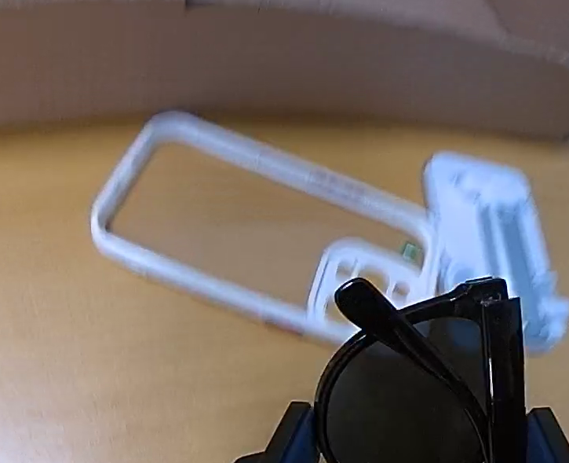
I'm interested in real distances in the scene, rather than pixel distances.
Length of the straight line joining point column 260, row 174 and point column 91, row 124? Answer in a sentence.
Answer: The distance of point column 260, row 174 from point column 91, row 124 is about 89 mm.
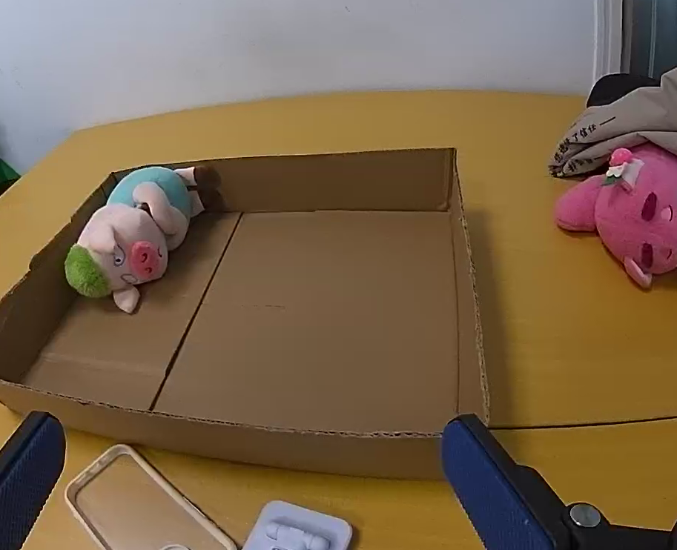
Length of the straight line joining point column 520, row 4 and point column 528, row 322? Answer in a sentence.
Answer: The distance of point column 520, row 4 from point column 528, row 322 is about 722 mm.
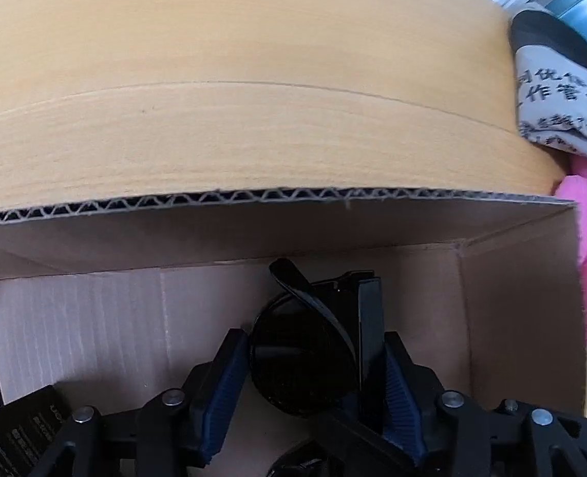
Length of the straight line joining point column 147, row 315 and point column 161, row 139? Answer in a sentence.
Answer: The distance of point column 147, row 315 from point column 161, row 139 is about 89 mm.
